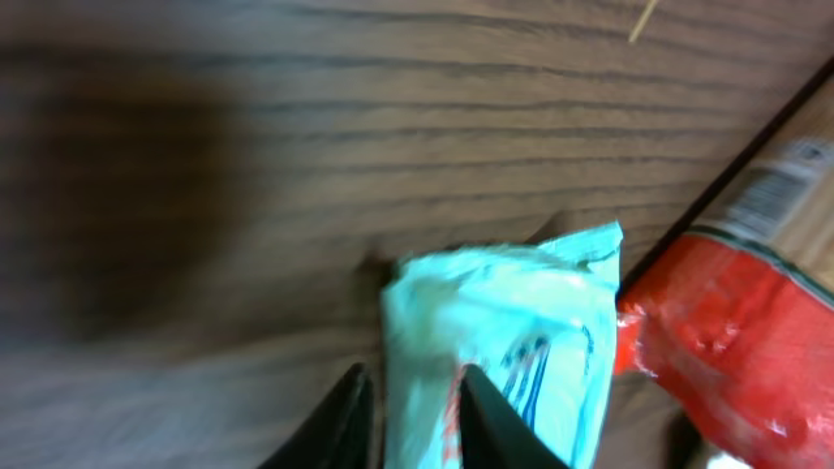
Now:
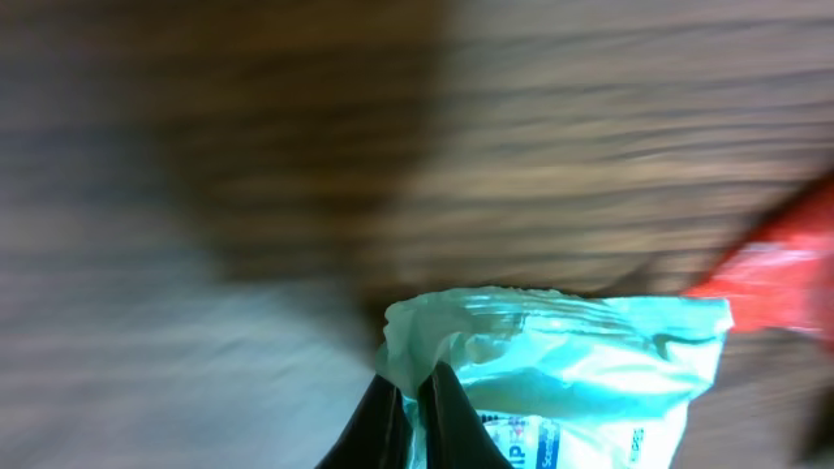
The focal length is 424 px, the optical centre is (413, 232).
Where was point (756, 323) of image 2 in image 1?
[620, 370]
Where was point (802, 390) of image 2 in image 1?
[653, 420]
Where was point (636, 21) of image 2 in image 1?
[539, 201]
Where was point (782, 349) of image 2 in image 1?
[637, 390]
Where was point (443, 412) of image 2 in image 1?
on the gripper
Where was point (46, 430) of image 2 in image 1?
out of view
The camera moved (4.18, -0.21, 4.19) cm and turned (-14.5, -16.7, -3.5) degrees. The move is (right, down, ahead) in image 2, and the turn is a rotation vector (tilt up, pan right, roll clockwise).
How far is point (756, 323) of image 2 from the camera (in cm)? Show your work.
Match in image 1: (620, 370)
Lens distortion: small
Without the rotation = (620, 370) rotated by (14.5, 16.7, 3.5) degrees = (777, 292)
Parallax in y = 292 - 323 = -31 px
Pixels from centre = 292 - 232 = 60 px
Depth = (focal length × move down - pixels from centre × move ahead) / parallax = (424 × (-0.21) - 60 × 4.19) / (-31) = (-89.04 - 251.4) / (-31) = -340.44 / (-31) = 11.0 cm
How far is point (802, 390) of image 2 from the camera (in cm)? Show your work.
Match in image 1: (653, 420)
Lens distortion: small
Without the rotation = (653, 420) rotated by (14.5, 16.7, 3.5) degrees = (808, 350)
Parallax in y = 350 - 390 = -40 px
Pixels from centre = 350 - 232 = 118 px
Depth = (focal length × move down - pixels from centre × move ahead) / parallax = (424 × (-0.21) - 118 × 4.19) / (-40) = (-89.04 - 494.42) / (-40) = -583.46 / (-40) = 14.6 cm
